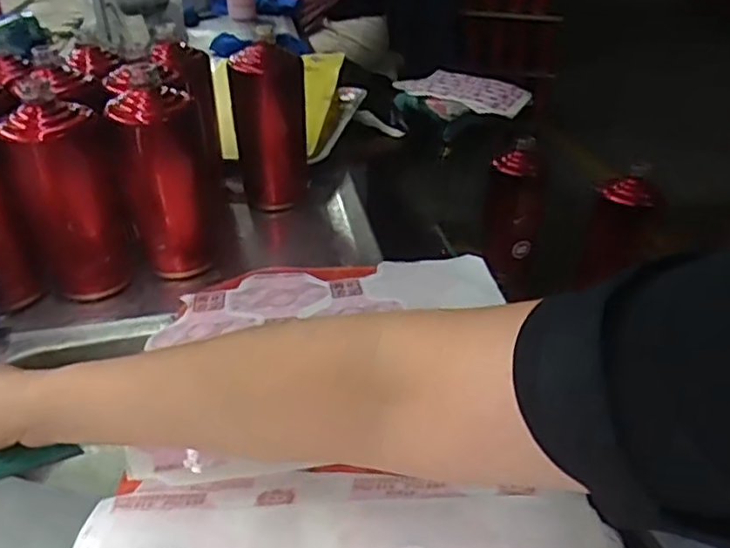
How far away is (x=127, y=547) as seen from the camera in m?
0.384

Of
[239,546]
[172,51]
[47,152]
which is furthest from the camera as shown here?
[172,51]

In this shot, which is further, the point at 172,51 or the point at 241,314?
the point at 172,51

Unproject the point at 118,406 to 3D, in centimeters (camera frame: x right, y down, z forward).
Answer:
(-14.8, 8.0, 38.5)

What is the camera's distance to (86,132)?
563 millimetres

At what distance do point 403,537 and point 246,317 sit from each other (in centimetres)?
27.1

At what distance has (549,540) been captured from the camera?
376 mm

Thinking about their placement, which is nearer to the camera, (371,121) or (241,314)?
(241,314)

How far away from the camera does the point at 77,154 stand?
571 mm

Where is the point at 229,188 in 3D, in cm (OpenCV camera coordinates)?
(-17.4, -10.8, 84.9)

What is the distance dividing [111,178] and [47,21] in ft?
3.953

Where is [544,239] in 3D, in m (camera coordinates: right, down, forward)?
(0.258, -0.048, 0.943)

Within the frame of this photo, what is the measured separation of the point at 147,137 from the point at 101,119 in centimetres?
3.9

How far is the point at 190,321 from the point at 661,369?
44.4 cm

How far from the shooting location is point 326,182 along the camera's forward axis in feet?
2.858

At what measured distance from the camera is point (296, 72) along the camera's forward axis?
0.743 m

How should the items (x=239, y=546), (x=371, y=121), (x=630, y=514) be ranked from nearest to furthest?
(x=630, y=514) → (x=239, y=546) → (x=371, y=121)

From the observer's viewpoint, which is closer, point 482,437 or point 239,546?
point 482,437

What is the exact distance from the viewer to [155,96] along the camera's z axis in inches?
23.07

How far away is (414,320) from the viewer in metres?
0.330

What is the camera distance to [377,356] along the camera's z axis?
1.065 feet

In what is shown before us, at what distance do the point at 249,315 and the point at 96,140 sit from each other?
19.8 cm

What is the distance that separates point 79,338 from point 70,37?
1048 mm
